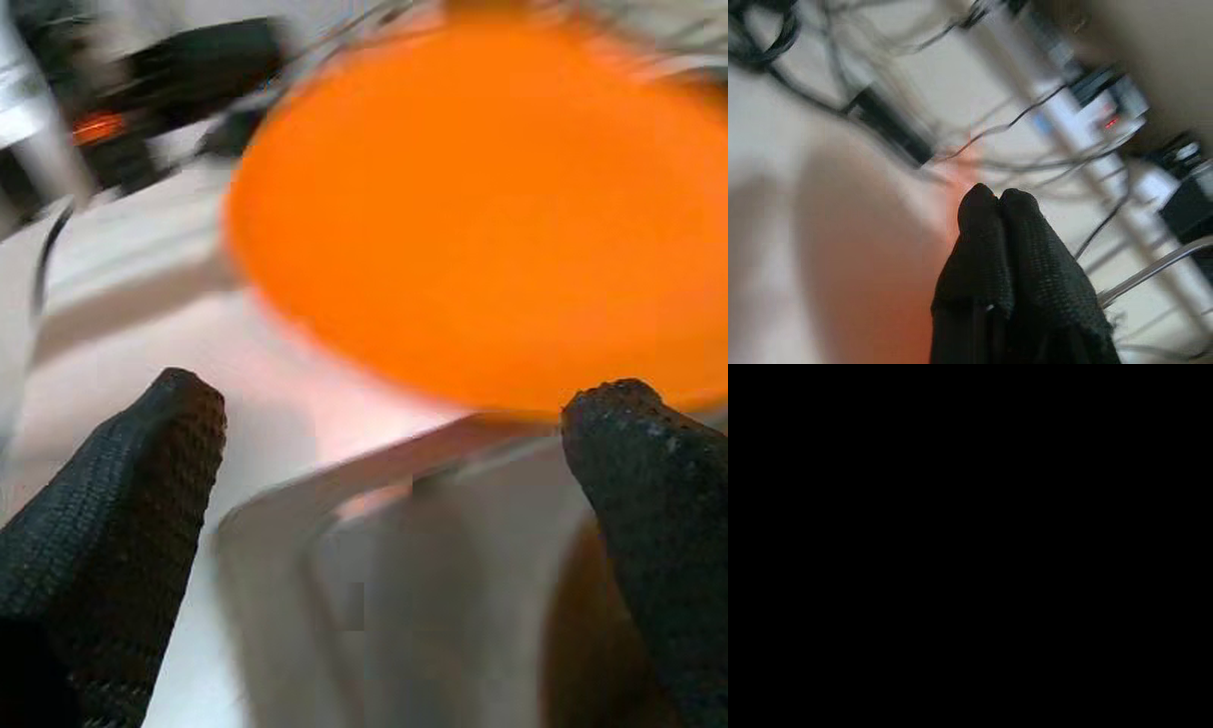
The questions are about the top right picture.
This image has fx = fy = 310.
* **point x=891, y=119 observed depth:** 16 inches
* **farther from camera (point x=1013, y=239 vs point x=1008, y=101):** Point x=1008, y=101
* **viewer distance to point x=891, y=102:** 17 inches
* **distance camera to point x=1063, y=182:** 21 inches
